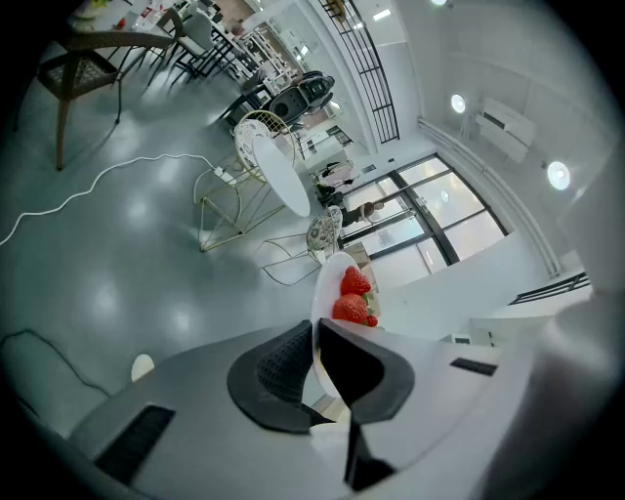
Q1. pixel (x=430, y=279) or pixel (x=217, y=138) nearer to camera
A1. Pixel (x=217, y=138) is closer.

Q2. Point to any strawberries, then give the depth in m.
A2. (x=353, y=299), 0.13 meters

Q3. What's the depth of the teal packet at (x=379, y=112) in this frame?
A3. I'd need a view that shows the teal packet, and this one doesn't.

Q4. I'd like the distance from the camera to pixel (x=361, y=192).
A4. I'd estimate 4.88 meters.

